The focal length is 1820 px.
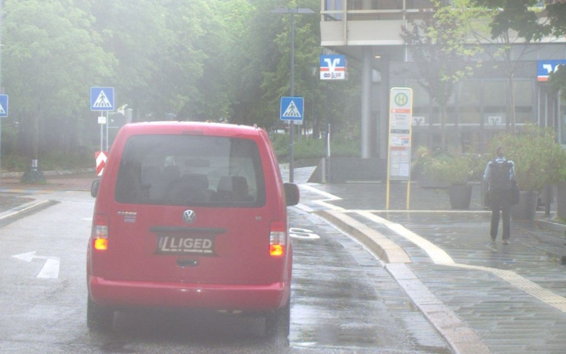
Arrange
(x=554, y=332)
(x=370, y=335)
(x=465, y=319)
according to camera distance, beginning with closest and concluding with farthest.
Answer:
(x=370, y=335)
(x=554, y=332)
(x=465, y=319)

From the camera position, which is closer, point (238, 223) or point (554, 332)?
point (238, 223)

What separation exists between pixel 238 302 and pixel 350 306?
928 mm

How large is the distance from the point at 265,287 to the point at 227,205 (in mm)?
717

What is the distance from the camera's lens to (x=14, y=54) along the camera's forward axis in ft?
193

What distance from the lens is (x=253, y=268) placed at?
1440 cm

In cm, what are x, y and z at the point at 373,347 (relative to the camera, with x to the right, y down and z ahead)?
(74, 138, 1488)

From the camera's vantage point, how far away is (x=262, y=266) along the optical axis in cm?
1443

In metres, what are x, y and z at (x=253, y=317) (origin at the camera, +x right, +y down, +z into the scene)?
(-0.24, 1.12, 14.61)

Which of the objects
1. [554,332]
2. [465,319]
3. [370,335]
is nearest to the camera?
[370,335]

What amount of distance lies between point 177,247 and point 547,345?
3.24 m

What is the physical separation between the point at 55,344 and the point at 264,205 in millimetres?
2010

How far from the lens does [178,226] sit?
47.1ft

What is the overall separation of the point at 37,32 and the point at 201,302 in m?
46.3

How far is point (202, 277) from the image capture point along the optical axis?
14.4 m

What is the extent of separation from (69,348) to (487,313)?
18.0 feet

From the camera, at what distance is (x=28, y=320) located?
16259 mm

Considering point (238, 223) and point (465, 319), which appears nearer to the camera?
point (238, 223)

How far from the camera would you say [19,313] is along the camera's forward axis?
1677 cm

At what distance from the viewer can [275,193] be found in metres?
14.5

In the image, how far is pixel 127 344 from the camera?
14.4 m

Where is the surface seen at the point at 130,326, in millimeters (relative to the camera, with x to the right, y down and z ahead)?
(-1220, 1180, 14435)

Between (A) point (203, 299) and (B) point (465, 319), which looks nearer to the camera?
(A) point (203, 299)
